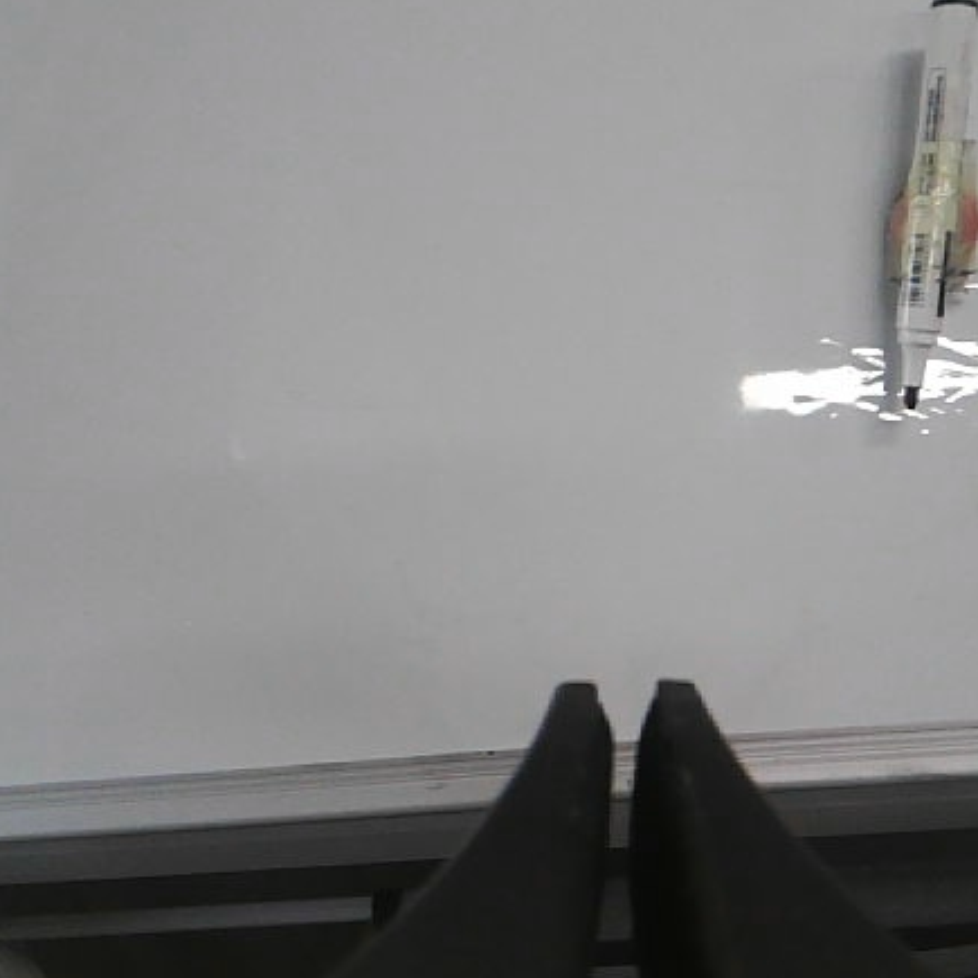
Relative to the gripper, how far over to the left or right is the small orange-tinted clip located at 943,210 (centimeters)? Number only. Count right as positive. +10.6
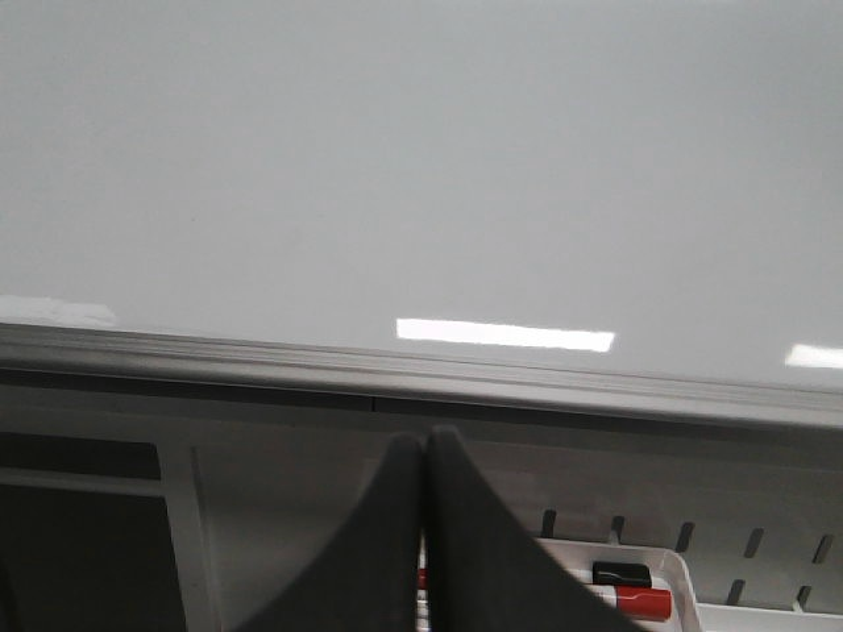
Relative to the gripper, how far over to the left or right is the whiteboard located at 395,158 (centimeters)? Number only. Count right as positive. -1.3
